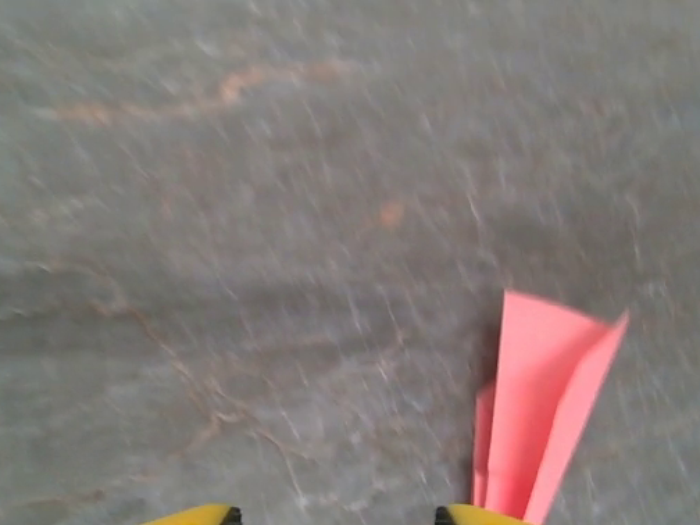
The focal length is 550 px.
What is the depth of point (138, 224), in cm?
25.8
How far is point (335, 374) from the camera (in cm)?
27.0
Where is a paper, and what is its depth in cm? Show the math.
Location: (554, 352)
Edge pixels: (480, 392), (585, 420)
Size in the image = √((585 - 480)² + (420 - 392)²) = 109 px
True size ≈ 6.3 cm
Distance = focal length × true size / size in the image = 550 × 6.3 / 109 = 31.8 cm
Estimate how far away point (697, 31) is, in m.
0.526
